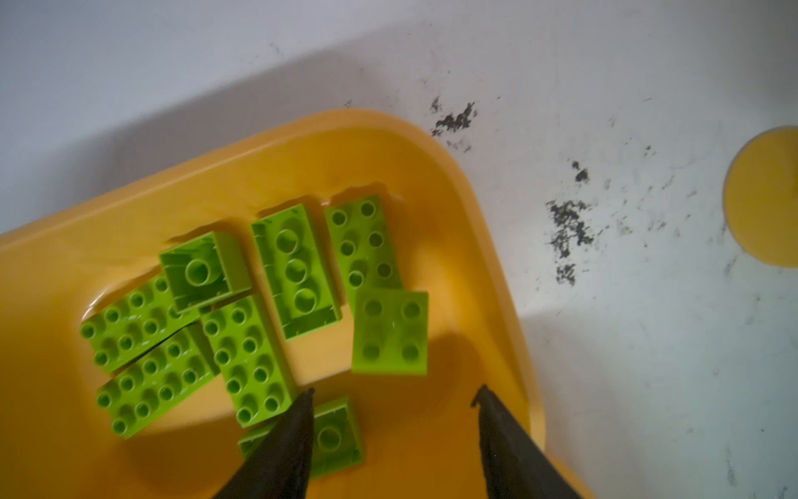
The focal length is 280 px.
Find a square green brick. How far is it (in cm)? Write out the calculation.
Position in the image: (391, 331)
Edge pixels: (355, 330), (428, 332)
Apparent size = √((428 - 355)² + (332 - 330)²) = 73 px
Physical size ≈ 3.1 cm
Depth = focal length × physical size / apparent size = 280 × 3.1 / 73 = 11.9 cm
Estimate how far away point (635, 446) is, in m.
0.166
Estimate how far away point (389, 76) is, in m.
0.168
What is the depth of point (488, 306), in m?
0.113
